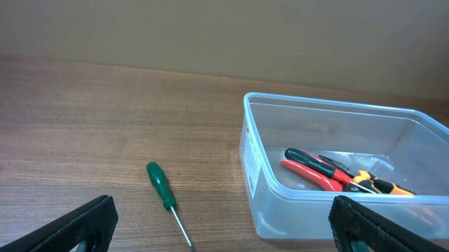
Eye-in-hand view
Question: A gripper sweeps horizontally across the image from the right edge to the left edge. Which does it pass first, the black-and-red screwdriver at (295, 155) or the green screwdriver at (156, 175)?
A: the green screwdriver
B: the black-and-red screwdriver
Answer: B

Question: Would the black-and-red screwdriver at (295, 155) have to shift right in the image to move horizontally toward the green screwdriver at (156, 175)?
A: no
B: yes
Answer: A

